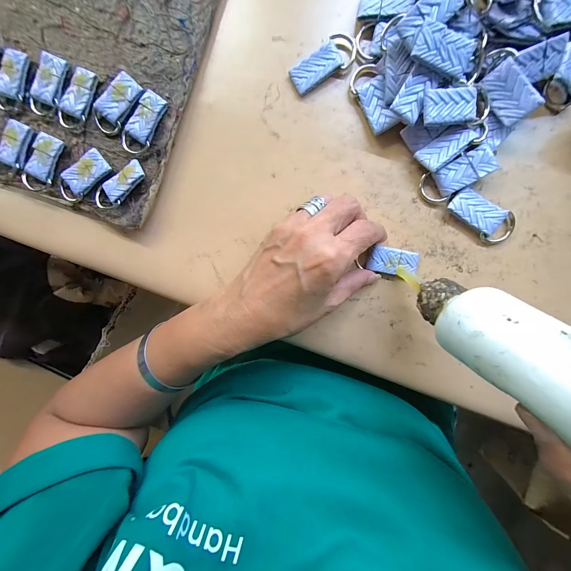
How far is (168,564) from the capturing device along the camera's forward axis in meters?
0.12

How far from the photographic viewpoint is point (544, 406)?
102mm

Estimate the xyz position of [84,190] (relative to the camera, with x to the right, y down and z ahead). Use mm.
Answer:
(-166, -79, 203)

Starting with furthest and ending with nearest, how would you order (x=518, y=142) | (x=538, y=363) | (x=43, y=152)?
(x=43, y=152) > (x=518, y=142) > (x=538, y=363)

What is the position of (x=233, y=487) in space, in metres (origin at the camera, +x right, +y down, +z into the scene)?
(-0.030, 0.116, 0.144)

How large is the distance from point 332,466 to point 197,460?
0.08 m

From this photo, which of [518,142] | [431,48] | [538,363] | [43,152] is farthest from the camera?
[43,152]

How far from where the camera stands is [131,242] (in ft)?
0.70

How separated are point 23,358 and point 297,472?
0.71 metres

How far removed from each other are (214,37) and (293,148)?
101 millimetres

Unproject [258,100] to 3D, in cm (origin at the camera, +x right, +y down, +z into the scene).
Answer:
(-2.1, -14.5, 19.2)

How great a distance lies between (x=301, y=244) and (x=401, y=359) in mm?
134

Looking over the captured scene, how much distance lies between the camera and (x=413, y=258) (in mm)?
191

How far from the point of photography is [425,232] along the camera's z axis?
0.19m

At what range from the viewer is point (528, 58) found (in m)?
0.16

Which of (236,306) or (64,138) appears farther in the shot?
(64,138)

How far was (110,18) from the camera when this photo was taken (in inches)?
7.56

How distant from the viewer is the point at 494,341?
119mm

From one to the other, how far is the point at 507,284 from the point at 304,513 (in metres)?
0.21

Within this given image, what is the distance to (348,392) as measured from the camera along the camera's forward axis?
0.685 feet

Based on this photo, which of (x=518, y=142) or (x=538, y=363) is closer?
(x=538, y=363)

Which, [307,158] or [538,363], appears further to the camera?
[307,158]

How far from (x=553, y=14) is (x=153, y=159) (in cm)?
28.6
